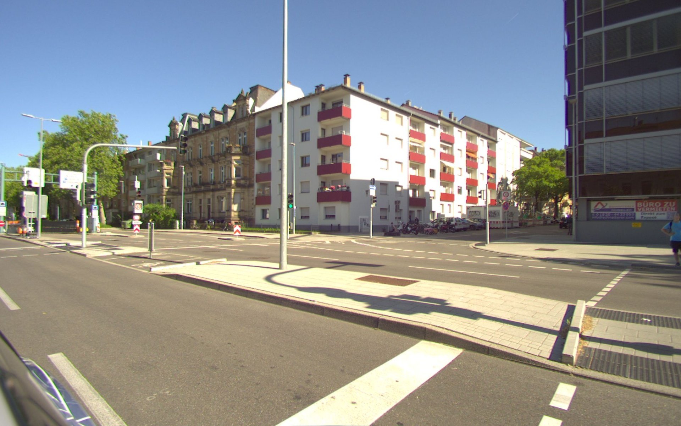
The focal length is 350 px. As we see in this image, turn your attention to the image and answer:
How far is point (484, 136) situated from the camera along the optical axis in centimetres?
6476

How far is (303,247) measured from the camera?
20.6 m

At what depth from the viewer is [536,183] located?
194 feet

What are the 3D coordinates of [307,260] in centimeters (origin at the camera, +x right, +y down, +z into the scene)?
(-104, 178, 1339)

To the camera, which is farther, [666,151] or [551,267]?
[666,151]

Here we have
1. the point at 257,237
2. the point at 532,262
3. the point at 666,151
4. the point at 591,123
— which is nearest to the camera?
the point at 532,262

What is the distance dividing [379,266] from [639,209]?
19.0 metres

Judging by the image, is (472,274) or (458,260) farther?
(458,260)

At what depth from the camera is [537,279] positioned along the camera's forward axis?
871cm

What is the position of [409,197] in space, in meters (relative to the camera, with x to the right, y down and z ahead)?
(9.08, -1.67, 43.22)

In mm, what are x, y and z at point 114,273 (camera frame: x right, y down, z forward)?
(-6372, 1721, 10224)

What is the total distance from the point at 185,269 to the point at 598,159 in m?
23.5

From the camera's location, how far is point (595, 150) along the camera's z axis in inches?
841

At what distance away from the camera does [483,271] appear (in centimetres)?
1040

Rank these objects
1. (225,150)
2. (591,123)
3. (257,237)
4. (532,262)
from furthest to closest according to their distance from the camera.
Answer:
(225,150) > (257,237) > (591,123) > (532,262)

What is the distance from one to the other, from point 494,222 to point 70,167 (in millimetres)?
66228

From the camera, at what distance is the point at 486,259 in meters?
14.4

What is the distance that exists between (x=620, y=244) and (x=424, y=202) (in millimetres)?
25261

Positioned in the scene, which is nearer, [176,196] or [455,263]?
[455,263]

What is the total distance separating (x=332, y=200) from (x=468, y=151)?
101ft

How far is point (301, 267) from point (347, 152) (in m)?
26.2

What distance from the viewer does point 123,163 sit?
7394 centimetres

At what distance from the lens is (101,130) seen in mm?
60044
